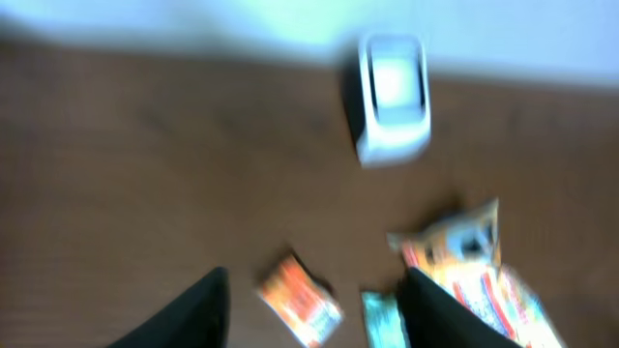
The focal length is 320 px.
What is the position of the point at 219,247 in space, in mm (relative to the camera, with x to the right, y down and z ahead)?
(-105, 84, 357)

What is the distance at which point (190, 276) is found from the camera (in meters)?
0.34

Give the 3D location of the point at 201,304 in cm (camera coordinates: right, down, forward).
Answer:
(-2.7, 3.2, 7.6)

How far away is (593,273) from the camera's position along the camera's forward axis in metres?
0.47

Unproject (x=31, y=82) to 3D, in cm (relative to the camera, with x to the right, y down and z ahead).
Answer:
(-33.1, -10.9, 36.8)

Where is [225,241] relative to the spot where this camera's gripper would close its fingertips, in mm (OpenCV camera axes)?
(-97, 43, 266)

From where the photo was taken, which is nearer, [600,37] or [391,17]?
[391,17]

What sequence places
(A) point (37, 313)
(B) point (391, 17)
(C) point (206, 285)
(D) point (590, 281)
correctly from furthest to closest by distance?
(D) point (590, 281), (B) point (391, 17), (A) point (37, 313), (C) point (206, 285)

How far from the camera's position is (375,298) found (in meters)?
0.38

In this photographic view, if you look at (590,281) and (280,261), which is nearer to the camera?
(280,261)

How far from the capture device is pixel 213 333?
86mm

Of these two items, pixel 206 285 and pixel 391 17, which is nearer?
pixel 206 285

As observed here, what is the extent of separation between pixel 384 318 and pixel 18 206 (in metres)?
0.42

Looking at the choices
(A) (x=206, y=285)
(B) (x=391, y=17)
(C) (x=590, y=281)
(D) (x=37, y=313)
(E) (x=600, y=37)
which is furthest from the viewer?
(C) (x=590, y=281)

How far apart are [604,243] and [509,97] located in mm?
281

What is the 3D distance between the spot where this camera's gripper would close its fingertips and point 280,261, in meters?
0.28

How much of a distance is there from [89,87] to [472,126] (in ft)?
1.82

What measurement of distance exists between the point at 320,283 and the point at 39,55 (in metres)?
0.44

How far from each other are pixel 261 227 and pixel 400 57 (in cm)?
27.8

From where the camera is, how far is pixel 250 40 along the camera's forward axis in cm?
38.3

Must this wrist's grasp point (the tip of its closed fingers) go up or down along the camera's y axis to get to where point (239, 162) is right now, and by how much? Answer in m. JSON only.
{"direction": "up", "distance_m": 0.048}

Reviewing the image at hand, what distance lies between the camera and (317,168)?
41.9 centimetres

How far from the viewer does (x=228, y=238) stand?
1.191 feet

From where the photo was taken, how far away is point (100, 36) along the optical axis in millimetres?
363

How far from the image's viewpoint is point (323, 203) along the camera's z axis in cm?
40.5

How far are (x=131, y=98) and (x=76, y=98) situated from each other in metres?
0.06

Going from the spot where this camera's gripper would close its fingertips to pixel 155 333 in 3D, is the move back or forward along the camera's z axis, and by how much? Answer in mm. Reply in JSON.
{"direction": "back", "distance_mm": 34}
